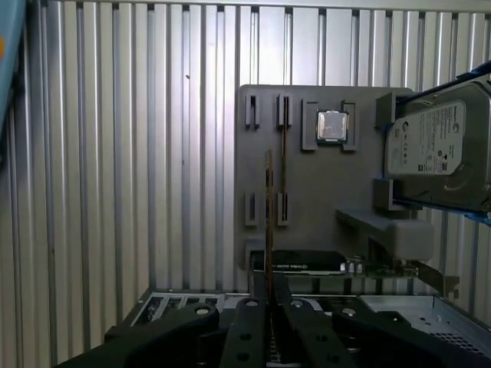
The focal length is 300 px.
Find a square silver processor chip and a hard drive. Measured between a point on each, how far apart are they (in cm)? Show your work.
Square silver processor chip: pixel (331, 122), depth ≈ 33.6 cm
Hard drive: pixel (437, 143), depth ≈ 26.2 cm
Difference in the image plane ≈ 7.9 cm
Depth difference = 33.6 - 26.2 = 7.4 cm
Total distance = sqrt(difference in the image plane^2 + depth difference^2) = sqrt(7.9^2 + 7.4^2) = 10.8 cm
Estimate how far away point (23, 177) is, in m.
0.35
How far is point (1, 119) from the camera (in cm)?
31.0
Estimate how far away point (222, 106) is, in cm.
35.1
